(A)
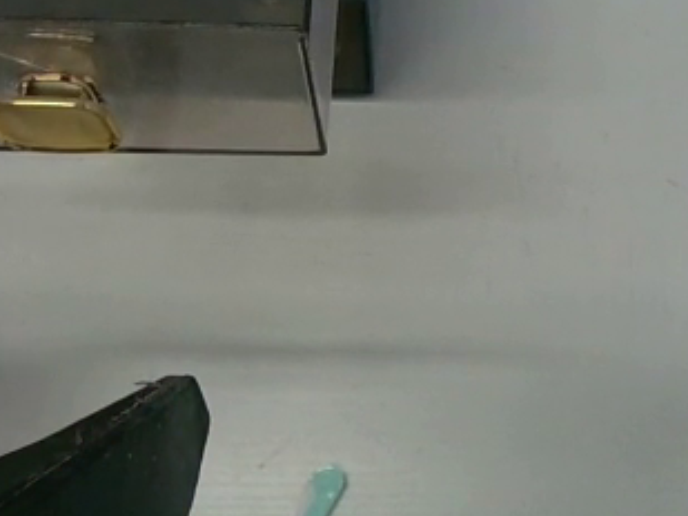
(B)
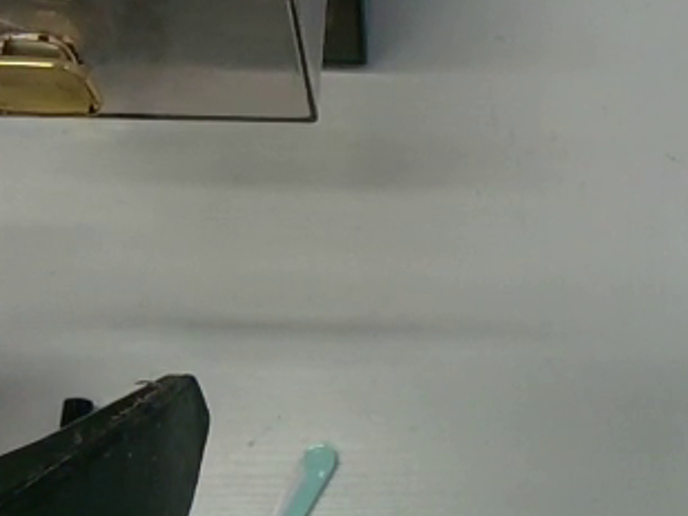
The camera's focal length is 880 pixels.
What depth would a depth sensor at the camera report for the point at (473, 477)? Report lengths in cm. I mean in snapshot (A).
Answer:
The distance between the camera and the point at (473, 477) comes out to 41.1cm.
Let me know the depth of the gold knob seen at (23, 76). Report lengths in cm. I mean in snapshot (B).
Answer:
The range from the camera to the gold knob seen at (23, 76) is 26.0cm.
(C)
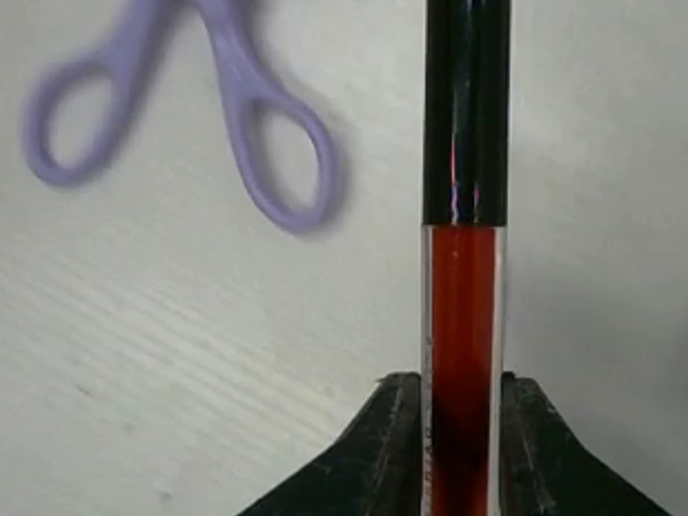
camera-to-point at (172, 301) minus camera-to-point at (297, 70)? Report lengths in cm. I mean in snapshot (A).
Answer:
The depth offset of the point at (172, 301) relative to the point at (297, 70) is 20.1cm.
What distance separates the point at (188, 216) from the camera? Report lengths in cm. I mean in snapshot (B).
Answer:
The point at (188, 216) lies at roughly 46.7cm from the camera.
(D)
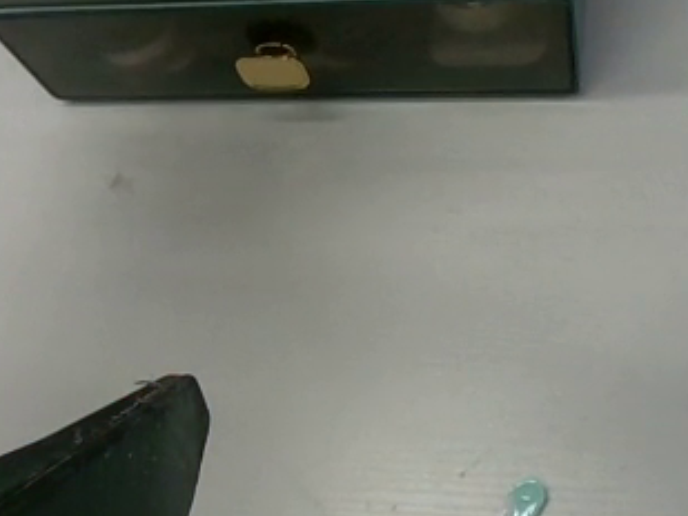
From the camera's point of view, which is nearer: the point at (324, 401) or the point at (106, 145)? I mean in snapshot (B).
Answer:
Between the point at (324, 401) and the point at (106, 145), the one more in the foreground is the point at (324, 401).
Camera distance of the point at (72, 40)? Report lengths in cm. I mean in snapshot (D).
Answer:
The z-distance from the camera to the point at (72, 40) is 51.6cm.
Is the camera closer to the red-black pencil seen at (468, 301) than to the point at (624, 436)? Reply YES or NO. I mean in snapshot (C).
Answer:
YES
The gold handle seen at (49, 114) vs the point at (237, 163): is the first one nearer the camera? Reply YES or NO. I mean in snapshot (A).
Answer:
YES
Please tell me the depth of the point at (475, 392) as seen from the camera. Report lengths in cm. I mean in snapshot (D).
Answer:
The point at (475, 392) sits 42.3cm from the camera.
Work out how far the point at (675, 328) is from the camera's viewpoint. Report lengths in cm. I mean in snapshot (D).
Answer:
The distance between the camera and the point at (675, 328) comes out to 40.8cm.
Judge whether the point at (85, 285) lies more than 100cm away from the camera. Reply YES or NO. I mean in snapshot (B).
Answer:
NO
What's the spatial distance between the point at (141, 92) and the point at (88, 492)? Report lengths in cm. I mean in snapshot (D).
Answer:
The segment joining the point at (141, 92) and the point at (88, 492) has a length of 46.8cm.
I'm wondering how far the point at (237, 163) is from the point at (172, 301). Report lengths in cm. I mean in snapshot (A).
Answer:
From the point at (172, 301) to the point at (237, 163) it is 8.7cm.
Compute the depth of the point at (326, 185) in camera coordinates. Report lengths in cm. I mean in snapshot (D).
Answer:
The point at (326, 185) has a depth from the camera of 50.0cm.
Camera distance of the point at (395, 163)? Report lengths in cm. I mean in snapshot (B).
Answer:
The depth of the point at (395, 163) is 47.3cm.
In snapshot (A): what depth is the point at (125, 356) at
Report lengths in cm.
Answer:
The point at (125, 356) has a depth from the camera of 45.3cm.
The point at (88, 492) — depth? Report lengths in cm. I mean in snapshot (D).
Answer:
The estimated depth of the point at (88, 492) from the camera is 11.0cm.
